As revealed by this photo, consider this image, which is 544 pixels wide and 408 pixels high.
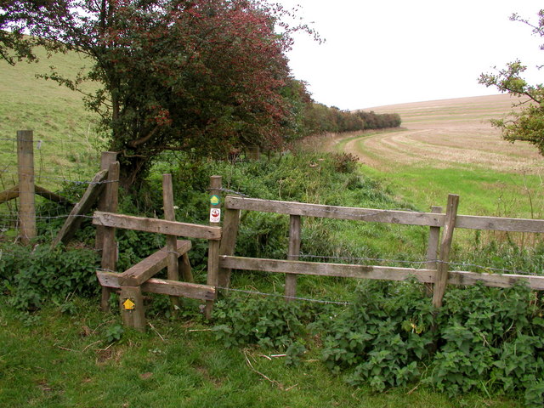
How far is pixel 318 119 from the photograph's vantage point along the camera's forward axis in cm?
2870

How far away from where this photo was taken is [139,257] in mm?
6258

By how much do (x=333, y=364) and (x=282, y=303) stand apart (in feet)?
3.11

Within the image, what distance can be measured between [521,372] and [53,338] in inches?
184

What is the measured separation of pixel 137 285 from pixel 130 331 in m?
0.52

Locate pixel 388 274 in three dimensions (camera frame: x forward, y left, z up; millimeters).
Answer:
(5016, -1285, -771)

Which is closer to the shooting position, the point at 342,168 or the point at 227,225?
the point at 227,225

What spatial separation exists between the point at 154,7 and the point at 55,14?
162 cm

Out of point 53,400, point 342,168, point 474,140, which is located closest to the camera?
point 53,400

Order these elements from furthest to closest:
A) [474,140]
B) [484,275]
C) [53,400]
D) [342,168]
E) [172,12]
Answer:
[474,140] > [342,168] > [172,12] > [484,275] > [53,400]

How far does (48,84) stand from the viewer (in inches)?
1234

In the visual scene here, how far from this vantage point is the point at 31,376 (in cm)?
425

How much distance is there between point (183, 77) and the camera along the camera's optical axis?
720cm

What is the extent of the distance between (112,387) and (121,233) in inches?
102

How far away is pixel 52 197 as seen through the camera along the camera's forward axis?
6770mm

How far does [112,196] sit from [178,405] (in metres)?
2.68

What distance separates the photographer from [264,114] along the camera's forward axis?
870cm

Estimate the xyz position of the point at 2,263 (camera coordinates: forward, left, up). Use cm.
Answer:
(570, 336, -75)

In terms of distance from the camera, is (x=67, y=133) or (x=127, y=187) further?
(x=67, y=133)

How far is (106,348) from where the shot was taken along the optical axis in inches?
187

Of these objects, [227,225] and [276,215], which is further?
[276,215]

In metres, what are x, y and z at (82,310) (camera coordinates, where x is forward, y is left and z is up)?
(5.36, 2.23, -1.25)

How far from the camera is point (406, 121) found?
77.8 meters
